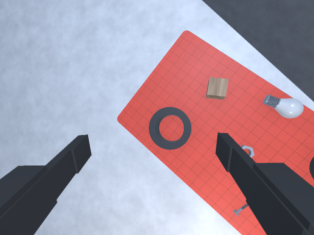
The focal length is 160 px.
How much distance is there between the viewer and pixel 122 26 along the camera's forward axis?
1.723 ft

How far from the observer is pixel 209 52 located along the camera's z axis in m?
0.455

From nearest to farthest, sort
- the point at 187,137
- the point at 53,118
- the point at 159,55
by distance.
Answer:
1. the point at 187,137
2. the point at 159,55
3. the point at 53,118

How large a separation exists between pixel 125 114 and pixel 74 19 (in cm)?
40.3

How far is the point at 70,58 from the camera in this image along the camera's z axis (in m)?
0.565

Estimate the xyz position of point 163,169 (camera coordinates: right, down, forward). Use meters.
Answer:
(0.018, 0.152, 0.466)

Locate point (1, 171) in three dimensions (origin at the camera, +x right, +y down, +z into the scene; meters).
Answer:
(-0.595, 0.206, 0.608)

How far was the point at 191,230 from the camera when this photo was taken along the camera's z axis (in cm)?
43.8

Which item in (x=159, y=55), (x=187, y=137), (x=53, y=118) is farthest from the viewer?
(x=53, y=118)

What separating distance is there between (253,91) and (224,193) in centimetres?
28.2

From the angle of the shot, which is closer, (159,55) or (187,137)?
(187,137)

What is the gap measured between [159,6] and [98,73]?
0.941 ft

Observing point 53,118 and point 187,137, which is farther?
point 53,118

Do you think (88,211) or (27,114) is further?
(27,114)

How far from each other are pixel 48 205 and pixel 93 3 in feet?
2.199

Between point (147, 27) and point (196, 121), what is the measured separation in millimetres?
334

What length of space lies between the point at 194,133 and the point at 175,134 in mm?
54

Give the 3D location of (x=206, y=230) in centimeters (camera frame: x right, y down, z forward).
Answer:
(13.5, 30.5, 42.9)

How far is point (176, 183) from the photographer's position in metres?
0.455

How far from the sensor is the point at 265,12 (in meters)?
0.707

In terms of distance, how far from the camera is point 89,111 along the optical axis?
1.755 feet

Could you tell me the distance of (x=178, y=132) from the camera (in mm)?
462

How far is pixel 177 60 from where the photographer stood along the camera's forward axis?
47.6 centimetres
